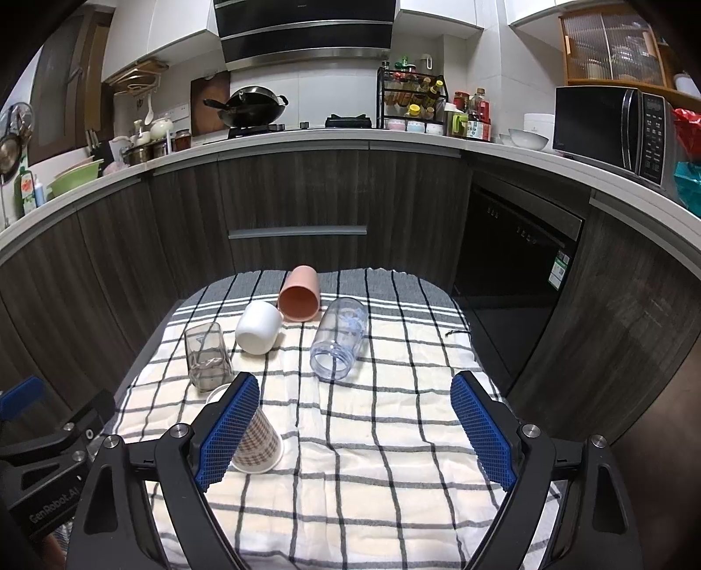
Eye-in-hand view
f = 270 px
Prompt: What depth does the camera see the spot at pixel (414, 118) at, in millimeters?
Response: 1058mm.

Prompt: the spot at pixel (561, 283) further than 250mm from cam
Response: Yes.

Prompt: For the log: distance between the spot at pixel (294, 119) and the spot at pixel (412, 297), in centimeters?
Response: 130.5cm.

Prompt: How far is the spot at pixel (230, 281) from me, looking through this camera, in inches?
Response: 23.5in.

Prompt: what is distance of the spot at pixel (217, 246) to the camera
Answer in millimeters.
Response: 1070mm.

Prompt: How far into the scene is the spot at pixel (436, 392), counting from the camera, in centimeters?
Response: 34.7cm.

